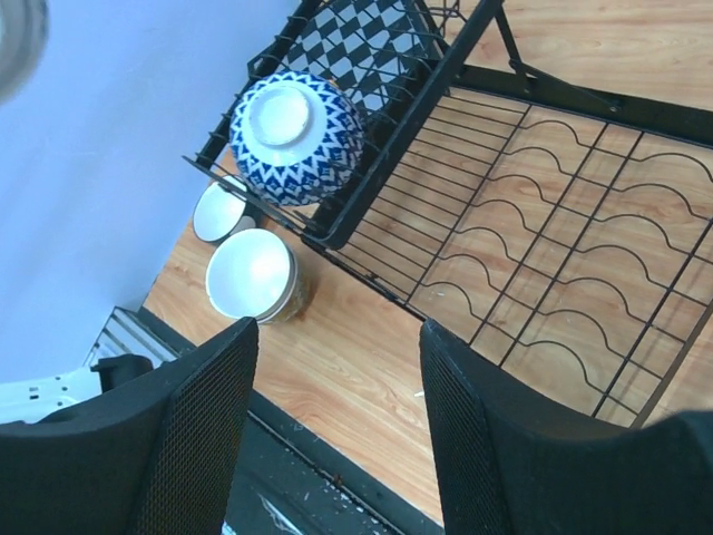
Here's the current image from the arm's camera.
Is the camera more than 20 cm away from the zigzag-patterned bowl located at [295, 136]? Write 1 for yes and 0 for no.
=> 1
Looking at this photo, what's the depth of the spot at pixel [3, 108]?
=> 67.1 cm
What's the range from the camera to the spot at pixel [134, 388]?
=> 9.0 cm
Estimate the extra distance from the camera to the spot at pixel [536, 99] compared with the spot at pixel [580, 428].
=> 46.5 cm
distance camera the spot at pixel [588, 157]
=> 51.0 cm
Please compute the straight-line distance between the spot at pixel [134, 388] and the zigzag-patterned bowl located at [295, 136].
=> 29.7 cm
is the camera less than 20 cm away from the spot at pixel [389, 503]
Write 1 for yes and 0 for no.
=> 0
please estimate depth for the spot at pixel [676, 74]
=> 49.4 cm
